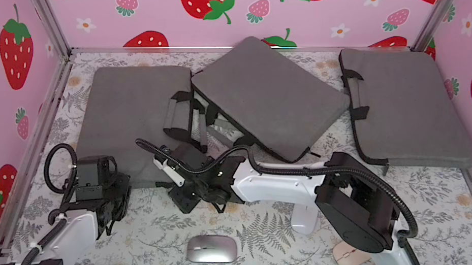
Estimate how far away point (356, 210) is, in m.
0.523
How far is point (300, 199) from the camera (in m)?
0.559
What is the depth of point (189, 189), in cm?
77.6
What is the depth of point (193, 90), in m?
1.098
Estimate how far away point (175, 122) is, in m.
1.021
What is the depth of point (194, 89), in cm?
109.2
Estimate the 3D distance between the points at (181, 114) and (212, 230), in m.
0.315
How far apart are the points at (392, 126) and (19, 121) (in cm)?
102.0
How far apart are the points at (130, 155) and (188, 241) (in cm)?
26.2
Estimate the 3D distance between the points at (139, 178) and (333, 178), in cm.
52.5
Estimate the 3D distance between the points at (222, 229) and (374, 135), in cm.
47.8
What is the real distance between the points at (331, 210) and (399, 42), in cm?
95.2
